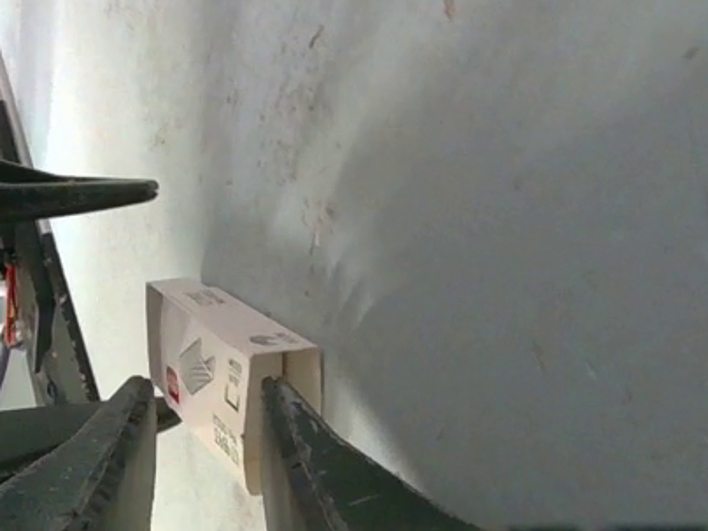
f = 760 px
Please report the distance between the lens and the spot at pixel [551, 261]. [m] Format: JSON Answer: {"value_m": 0.103}
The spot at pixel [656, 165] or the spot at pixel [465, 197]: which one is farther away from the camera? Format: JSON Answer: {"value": "spot at pixel [465, 197]"}
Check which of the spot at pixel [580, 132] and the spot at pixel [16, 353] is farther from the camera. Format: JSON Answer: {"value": "spot at pixel [16, 353]"}
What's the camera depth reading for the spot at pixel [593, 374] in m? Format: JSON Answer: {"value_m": 0.098}
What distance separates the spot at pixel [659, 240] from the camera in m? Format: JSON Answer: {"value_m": 0.090}
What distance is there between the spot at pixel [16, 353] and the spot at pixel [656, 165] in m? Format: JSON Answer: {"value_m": 0.543}
